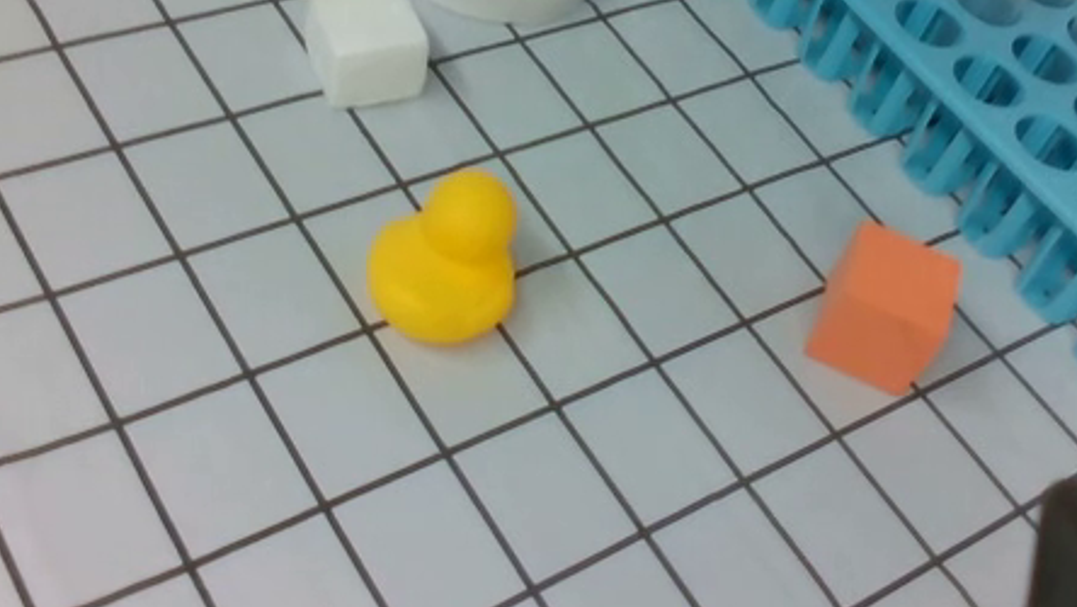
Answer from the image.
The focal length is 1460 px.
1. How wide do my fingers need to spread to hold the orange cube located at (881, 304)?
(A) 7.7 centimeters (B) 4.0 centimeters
B
